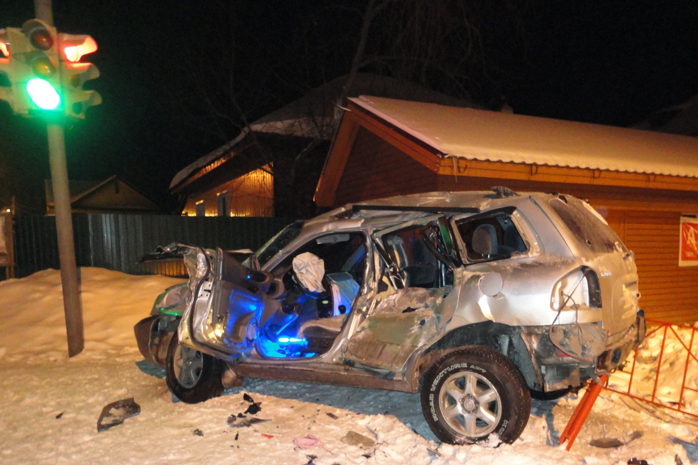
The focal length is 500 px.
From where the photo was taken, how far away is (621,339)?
3.87 meters

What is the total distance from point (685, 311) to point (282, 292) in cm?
872

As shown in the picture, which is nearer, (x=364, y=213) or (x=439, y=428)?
(x=439, y=428)

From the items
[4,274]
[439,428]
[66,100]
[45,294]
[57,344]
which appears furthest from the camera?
[4,274]

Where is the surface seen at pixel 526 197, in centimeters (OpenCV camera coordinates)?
(138, -27, 389)

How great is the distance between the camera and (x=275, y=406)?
4.85m

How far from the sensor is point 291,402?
497 cm

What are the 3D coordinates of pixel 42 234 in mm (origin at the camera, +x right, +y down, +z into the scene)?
(-7001, 48, 11414)

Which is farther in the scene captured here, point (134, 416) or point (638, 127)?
point (638, 127)

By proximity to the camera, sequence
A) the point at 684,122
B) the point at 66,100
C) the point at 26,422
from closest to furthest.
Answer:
the point at 26,422, the point at 66,100, the point at 684,122

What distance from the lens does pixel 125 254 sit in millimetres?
11359

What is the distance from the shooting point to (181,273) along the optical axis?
39.6 ft

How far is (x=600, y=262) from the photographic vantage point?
12.0 feet

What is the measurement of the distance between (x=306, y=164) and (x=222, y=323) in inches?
478

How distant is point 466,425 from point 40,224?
36.7 ft

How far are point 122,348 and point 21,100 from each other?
3546 millimetres

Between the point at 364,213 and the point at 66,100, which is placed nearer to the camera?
the point at 364,213

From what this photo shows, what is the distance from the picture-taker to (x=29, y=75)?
5.80 metres

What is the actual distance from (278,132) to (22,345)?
937 centimetres

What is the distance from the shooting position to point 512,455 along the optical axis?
345cm

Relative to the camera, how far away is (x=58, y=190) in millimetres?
6484

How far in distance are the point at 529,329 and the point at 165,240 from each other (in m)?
9.97

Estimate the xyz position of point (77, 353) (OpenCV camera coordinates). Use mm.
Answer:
(-3666, 1640, 6758)
